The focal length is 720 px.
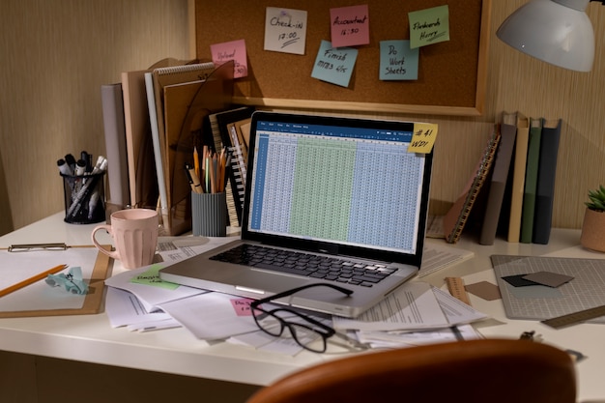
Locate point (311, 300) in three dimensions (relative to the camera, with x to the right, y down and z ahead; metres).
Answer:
(0.01, 0.15, 1.08)

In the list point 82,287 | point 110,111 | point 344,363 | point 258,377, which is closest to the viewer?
point 344,363

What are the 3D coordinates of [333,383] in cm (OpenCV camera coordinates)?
(3, 15, 60)

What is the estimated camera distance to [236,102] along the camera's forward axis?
1.74 meters

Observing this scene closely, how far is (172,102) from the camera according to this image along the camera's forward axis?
4.92 ft

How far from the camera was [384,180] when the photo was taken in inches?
51.4

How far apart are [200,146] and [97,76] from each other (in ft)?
1.34

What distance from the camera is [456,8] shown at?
1.56m

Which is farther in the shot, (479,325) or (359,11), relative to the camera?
(359,11)

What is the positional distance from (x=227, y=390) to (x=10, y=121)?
2.99 ft

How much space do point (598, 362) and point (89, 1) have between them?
1.42 m

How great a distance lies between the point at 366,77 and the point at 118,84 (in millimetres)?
552

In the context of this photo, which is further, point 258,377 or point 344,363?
point 258,377

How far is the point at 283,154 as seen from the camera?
1389mm

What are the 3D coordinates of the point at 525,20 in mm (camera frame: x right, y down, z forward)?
(396, -321, 1279)

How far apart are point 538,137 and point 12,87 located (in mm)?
1315

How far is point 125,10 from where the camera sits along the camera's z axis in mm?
1759

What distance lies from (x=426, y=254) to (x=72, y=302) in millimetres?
672

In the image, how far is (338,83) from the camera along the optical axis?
167cm

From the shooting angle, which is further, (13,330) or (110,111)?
(110,111)

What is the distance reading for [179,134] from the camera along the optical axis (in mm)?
1545

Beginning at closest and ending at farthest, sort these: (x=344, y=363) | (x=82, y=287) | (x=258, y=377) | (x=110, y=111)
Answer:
(x=344, y=363)
(x=258, y=377)
(x=82, y=287)
(x=110, y=111)

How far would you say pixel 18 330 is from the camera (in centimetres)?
104
